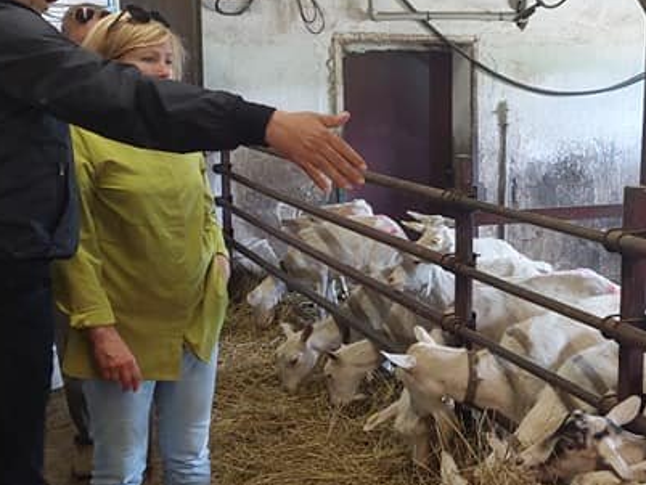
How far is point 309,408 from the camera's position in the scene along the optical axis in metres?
4.34

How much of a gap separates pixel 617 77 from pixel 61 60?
705 cm

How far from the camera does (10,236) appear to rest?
1.95 metres

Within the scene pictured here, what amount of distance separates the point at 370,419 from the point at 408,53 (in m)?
4.89

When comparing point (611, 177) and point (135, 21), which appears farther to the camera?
point (611, 177)

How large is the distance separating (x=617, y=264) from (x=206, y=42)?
4071 millimetres

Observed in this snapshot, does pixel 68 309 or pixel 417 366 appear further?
pixel 417 366

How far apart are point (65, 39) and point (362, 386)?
2781 millimetres

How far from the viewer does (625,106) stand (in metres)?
8.01

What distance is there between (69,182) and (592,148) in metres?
6.57

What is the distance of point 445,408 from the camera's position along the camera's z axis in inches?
129

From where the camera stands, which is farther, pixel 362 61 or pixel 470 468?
pixel 362 61

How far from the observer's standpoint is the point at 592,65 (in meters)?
7.93

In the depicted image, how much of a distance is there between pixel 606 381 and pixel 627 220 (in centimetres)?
66

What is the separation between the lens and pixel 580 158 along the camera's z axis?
26.0 feet

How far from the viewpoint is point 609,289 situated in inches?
155

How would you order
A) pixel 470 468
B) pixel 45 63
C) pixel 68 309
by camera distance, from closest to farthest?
1. pixel 45 63
2. pixel 68 309
3. pixel 470 468

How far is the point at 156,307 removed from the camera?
2.59 meters

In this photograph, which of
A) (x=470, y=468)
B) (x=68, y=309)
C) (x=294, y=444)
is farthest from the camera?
(x=294, y=444)

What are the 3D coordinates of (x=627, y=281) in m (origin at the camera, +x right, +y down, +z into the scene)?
(0.82, 0.11, 2.48)

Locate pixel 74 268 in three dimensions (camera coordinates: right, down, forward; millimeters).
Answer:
(-598, 66, 2464)

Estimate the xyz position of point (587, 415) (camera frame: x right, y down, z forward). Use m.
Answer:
(0.70, 0.46, 2.44)

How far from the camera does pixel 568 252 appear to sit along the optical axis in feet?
26.8
